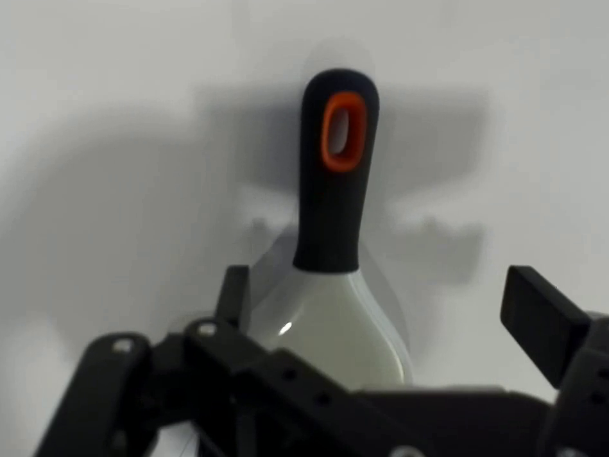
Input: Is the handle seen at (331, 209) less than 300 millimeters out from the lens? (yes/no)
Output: yes
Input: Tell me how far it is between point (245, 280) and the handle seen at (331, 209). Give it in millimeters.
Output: approx. 88 millimeters
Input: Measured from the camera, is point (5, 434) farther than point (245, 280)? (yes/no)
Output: yes
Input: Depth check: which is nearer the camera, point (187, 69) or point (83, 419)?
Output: point (83, 419)
